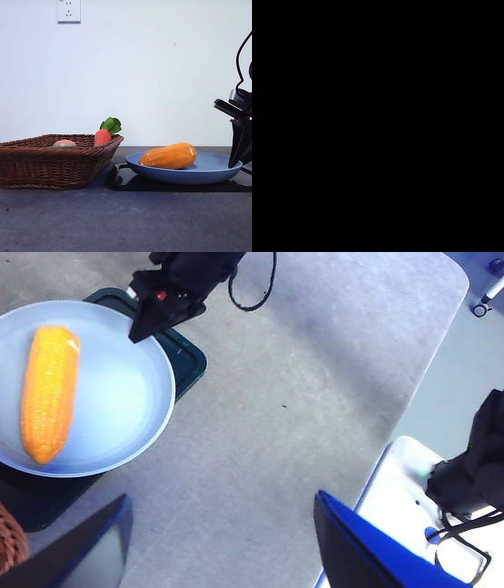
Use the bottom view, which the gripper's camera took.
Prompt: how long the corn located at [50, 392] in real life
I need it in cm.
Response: 14.1

